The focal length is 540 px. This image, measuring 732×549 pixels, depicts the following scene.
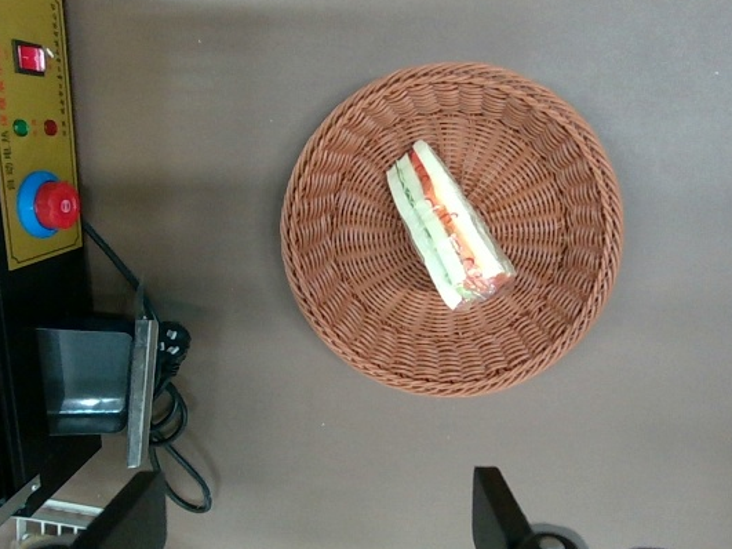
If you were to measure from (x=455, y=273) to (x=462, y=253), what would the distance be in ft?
0.055

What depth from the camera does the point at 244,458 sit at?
606 millimetres

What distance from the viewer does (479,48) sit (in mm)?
467

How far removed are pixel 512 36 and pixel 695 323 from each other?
328 millimetres

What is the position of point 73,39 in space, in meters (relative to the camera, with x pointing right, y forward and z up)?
(-0.273, 0.508, 0.220)

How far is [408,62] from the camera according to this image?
477 millimetres

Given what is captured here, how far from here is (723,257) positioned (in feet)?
1.603

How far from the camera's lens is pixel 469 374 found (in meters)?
0.500

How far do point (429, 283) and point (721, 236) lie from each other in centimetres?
28.0

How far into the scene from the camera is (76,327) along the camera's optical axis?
50.5cm

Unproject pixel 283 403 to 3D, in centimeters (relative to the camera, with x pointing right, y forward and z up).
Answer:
(-8.8, 58.3, -13.8)

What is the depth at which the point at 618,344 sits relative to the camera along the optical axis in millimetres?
523

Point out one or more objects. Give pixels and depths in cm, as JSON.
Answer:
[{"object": "basket", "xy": [350, 297], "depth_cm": 52.5}]

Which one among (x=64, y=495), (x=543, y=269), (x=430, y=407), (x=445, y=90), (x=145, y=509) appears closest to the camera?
(x=145, y=509)

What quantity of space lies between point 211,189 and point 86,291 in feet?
0.566

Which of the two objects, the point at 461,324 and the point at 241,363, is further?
the point at 241,363

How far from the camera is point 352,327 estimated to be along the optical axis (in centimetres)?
51.4

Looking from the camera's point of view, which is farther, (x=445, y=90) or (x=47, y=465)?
(x=47, y=465)
